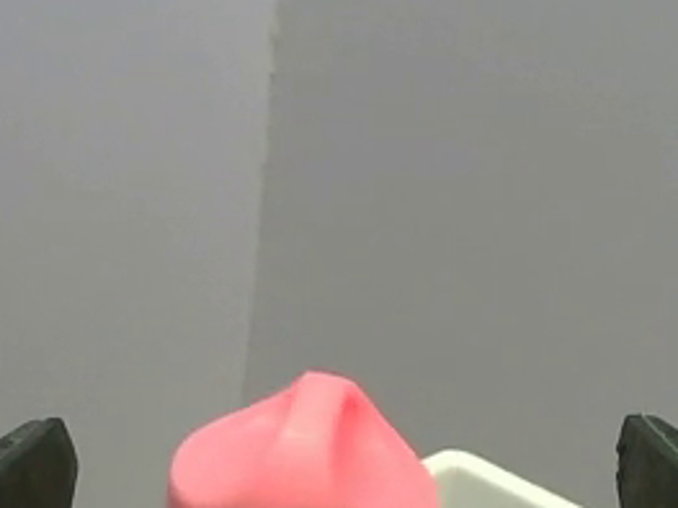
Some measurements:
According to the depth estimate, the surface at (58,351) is 54.9 cm from the camera.
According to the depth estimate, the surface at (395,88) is 51.2 cm from the camera.
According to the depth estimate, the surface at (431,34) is 48.9 cm from the camera.
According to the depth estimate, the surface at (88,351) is 56.0 cm from the camera.
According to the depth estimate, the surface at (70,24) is 50.2 cm from the camera.
